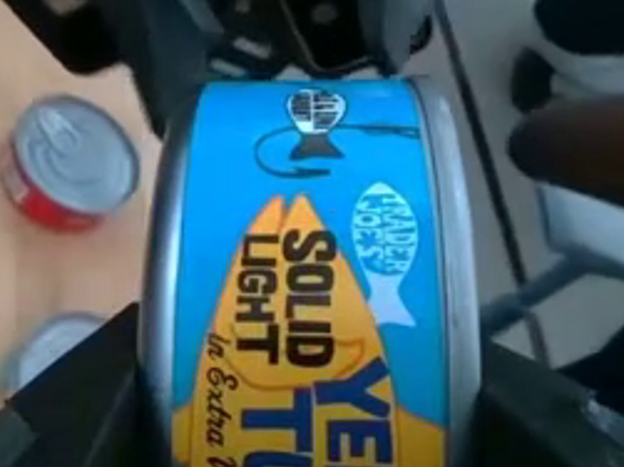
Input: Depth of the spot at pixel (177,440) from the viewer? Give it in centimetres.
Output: 8.1
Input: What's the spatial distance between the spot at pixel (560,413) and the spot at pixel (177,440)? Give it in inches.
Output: 1.4
